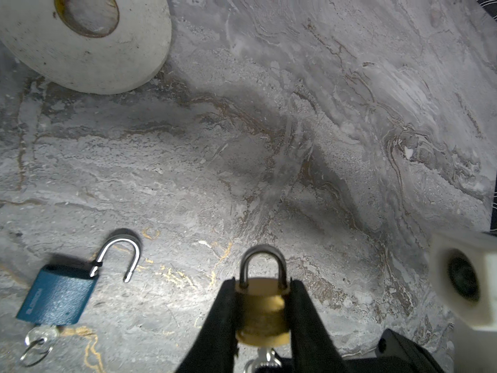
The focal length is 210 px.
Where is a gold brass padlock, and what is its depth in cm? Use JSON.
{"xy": [262, 328], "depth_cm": 6.7}
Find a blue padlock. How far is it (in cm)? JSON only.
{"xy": [57, 298], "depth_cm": 15.9}
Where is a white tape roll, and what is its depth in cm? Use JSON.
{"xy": [107, 65], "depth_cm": 17.0}
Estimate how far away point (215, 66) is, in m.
0.21
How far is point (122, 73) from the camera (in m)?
0.17
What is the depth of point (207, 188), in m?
0.21
